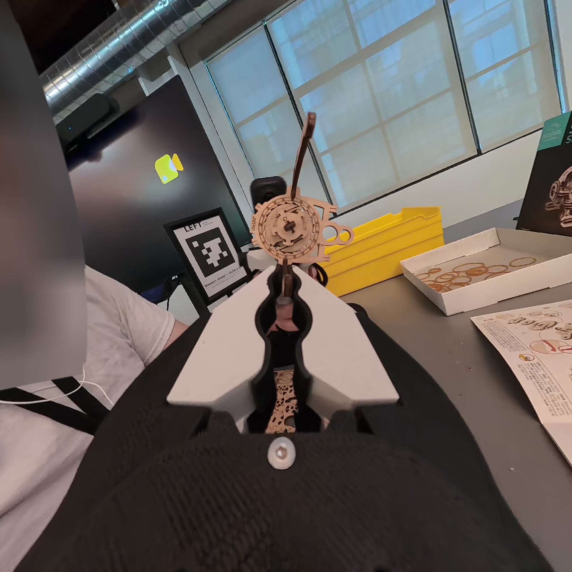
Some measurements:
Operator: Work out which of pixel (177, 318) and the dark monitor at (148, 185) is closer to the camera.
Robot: It's the dark monitor at (148, 185).
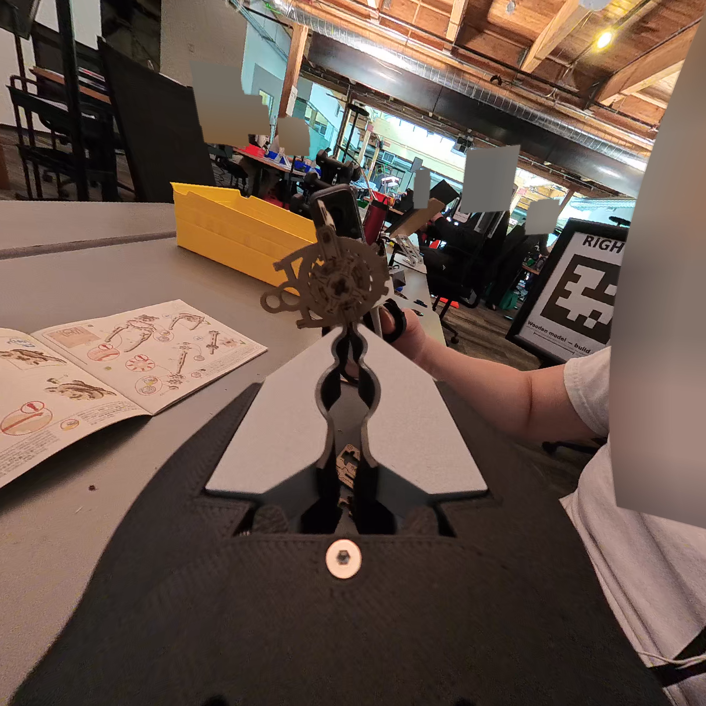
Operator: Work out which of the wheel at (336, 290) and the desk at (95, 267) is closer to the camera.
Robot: It's the wheel.
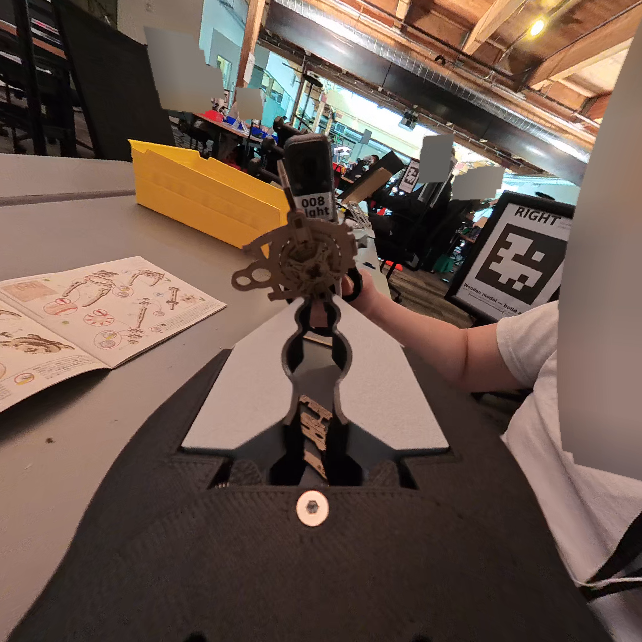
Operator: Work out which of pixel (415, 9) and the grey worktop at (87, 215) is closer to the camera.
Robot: It's the grey worktop at (87, 215).
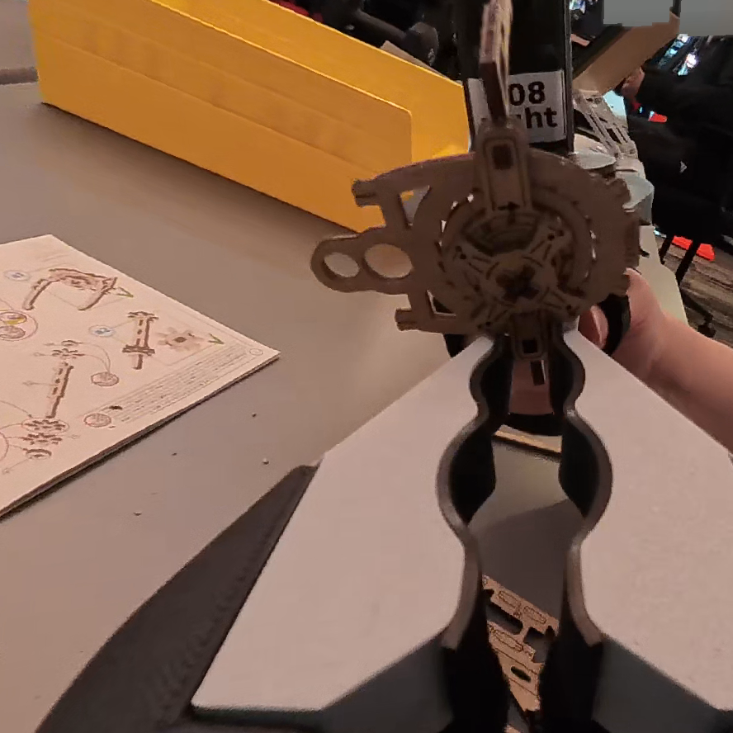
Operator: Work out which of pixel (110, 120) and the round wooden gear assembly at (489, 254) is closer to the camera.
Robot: It's the round wooden gear assembly at (489, 254).
